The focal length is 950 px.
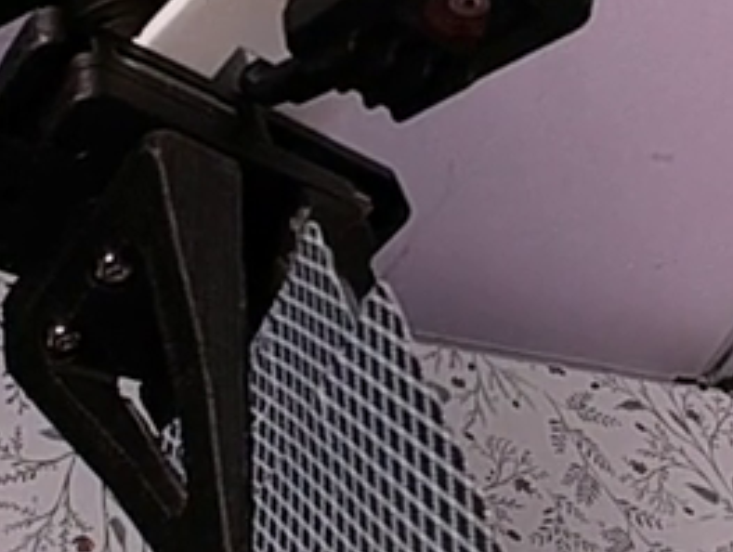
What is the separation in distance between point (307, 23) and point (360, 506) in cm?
8.1

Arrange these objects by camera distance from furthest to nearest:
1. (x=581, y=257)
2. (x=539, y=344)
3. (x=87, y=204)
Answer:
(x=539, y=344)
(x=581, y=257)
(x=87, y=204)

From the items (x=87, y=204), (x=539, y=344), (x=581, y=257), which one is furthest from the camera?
(x=539, y=344)

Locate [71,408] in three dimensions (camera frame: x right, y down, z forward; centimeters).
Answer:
(-5.8, 2.5, 18.0)

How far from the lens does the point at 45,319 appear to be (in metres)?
0.184

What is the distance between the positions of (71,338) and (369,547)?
0.276ft

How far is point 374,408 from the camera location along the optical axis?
135 mm

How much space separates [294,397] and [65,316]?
5.8 cm

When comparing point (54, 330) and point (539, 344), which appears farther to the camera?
point (539, 344)

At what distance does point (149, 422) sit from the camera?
0.607 feet

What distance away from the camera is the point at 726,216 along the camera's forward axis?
75.7 cm

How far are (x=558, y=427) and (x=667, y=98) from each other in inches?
10.27

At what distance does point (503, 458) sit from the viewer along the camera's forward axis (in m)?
0.647

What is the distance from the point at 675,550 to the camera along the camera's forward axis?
631 mm

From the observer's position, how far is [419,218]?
2.367 ft

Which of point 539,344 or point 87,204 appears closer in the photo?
point 87,204

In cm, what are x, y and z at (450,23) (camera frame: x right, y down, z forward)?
(1.4, -4.3, 15.9)

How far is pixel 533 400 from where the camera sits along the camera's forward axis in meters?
0.710

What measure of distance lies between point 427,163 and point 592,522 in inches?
11.12

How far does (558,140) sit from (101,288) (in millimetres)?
559

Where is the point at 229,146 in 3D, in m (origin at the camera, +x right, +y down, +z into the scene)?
(-0.027, -0.025, 0.183)

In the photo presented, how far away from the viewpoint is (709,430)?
2.486 ft
